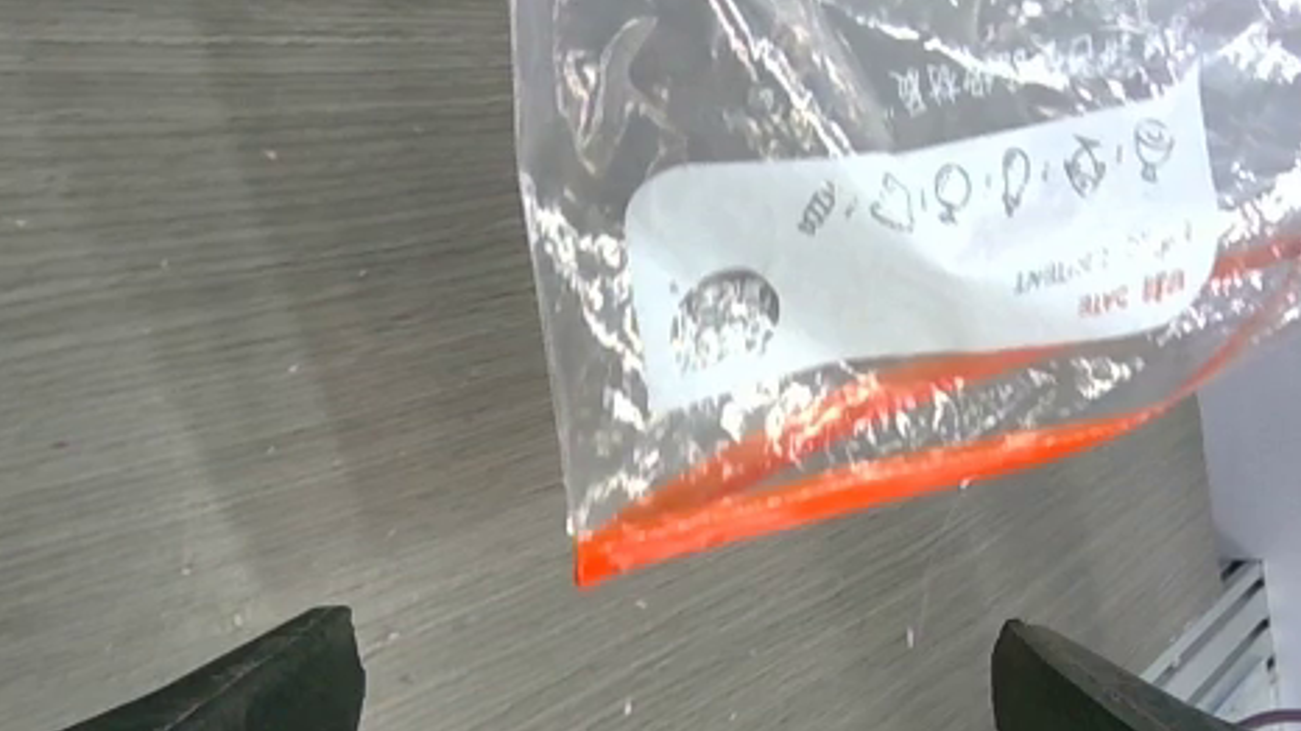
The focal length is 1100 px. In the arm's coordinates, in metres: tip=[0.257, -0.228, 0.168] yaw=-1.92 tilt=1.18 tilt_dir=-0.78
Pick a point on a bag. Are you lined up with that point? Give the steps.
Bag: pixel (933, 146)
Going straight down, the gripper lands at: (211, 634)
Offset right in the picture ≈ 0.078 m
Offset up in the picture ≈ 0.099 m
Picture right, in the arm's axes = (cos(yaw), sin(yaw)) = (cos(-1.92), sin(-1.92)) = (-0.342, -0.940)
Picture up, in the arm's axes = (-sin(yaw), cos(yaw)) = (0.940, -0.342)
Move = offset right * picture right + offset up * picture up = 0.078 * (-0.342, -0.940) + 0.099 * (0.940, -0.342) = (0.066, -0.107) m
Target = tip + move = (0.257, -0.228) + (0.066, -0.107) = (0.323, -0.335) m
Length of the move = sqrt(0.066^2 + (-0.107)^2) = 0.126 m
Lined up (within 0.02 m)? 0.126 >= 0.02, so no
